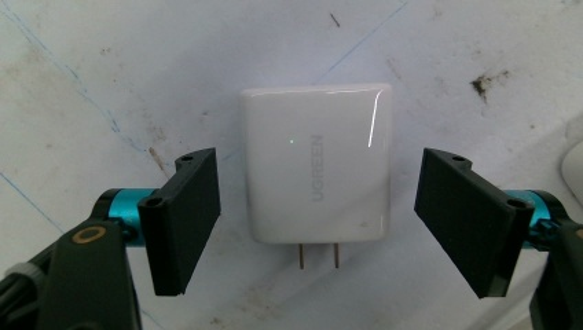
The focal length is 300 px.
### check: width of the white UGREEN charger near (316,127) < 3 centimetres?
nope

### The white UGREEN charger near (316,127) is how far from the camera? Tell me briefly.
The white UGREEN charger near (316,127) lies at roughly 8.7 centimetres from the camera.

